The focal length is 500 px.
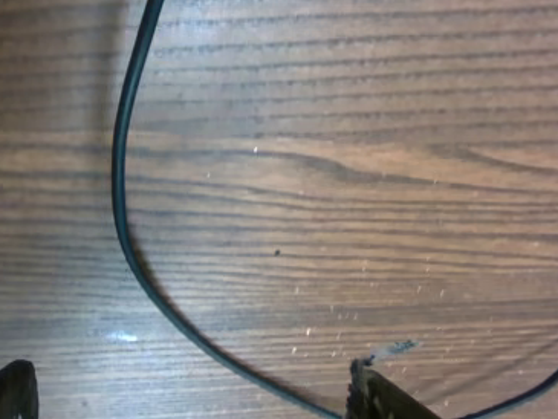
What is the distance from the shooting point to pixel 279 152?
18.6cm

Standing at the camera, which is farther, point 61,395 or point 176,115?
point 61,395

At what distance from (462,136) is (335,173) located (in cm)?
5.5

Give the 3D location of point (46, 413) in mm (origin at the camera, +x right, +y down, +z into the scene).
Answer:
(-96, 85, 192)

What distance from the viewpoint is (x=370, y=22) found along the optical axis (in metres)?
0.180

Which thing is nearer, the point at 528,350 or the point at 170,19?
the point at 170,19

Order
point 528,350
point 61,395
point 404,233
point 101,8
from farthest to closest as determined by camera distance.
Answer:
point 528,350, point 404,233, point 61,395, point 101,8

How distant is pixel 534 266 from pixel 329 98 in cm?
13.8

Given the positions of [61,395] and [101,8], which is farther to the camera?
[61,395]

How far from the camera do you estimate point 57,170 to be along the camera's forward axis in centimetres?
16.0

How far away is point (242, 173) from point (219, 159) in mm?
10

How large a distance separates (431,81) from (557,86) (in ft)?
0.187

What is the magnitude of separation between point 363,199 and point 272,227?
1.51 inches

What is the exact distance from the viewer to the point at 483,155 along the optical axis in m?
0.218

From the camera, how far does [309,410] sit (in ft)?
0.787

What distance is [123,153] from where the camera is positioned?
0.535 feet

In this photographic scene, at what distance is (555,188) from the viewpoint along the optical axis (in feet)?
0.780

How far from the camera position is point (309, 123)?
186 millimetres

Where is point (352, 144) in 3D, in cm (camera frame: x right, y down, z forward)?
(2.7, -2.5, 19.5)

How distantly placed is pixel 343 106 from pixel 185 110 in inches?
2.30

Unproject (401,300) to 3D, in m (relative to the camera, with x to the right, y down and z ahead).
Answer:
(0.053, 0.041, 0.232)

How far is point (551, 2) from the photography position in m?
0.202

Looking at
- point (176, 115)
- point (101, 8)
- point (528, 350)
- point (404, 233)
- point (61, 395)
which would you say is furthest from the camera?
point (528, 350)
